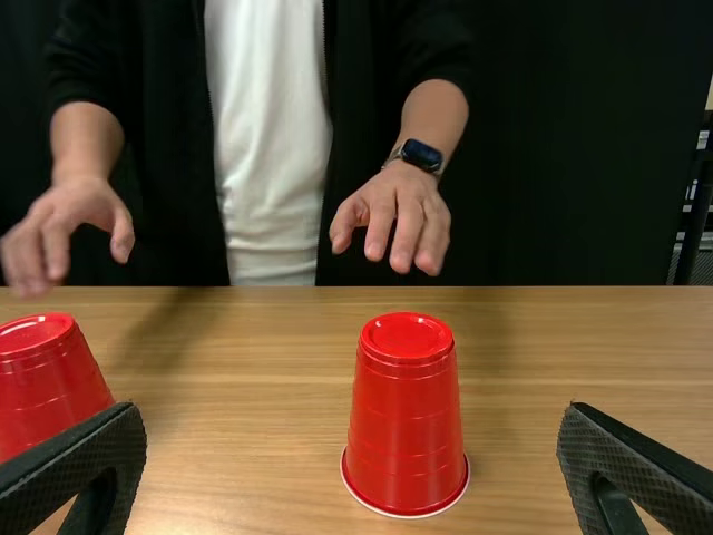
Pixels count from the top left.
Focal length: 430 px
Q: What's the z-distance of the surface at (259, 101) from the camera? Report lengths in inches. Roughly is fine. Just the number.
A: 23
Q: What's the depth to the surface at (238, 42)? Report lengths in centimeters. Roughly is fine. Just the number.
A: 56
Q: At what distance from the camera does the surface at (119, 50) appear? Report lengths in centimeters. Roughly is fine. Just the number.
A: 58
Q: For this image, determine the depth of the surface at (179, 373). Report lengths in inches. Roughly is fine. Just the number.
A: 18
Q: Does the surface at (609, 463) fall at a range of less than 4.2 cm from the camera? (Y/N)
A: N
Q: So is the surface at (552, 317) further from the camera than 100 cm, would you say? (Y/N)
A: N
